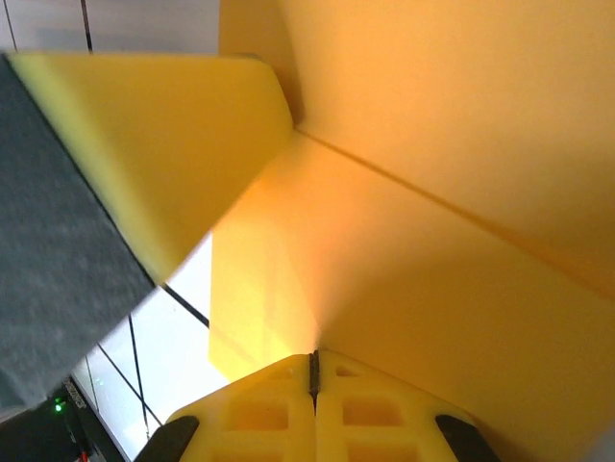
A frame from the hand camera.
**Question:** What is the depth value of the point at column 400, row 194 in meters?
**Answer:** Around 0.067 metres.

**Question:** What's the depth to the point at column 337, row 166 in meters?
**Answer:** Around 0.074 metres.

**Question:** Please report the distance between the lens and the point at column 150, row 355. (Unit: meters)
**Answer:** Around 0.185 metres.

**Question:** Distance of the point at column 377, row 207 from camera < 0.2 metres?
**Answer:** Yes.

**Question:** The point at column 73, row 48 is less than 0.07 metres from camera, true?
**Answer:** No.

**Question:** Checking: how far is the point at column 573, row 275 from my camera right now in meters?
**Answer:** Around 0.052 metres.

